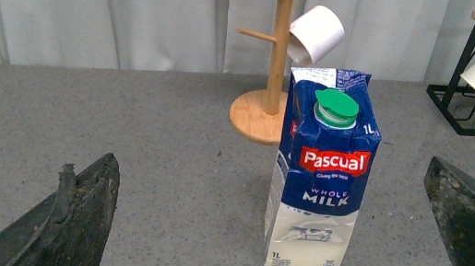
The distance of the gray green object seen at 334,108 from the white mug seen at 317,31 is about 0.26 m.
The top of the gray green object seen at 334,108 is 0.20 m above the work surface.
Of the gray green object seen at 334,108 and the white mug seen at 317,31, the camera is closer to the gray green object.
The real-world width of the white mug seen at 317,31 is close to 0.09 m.
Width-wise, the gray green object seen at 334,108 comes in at 0.03 m.
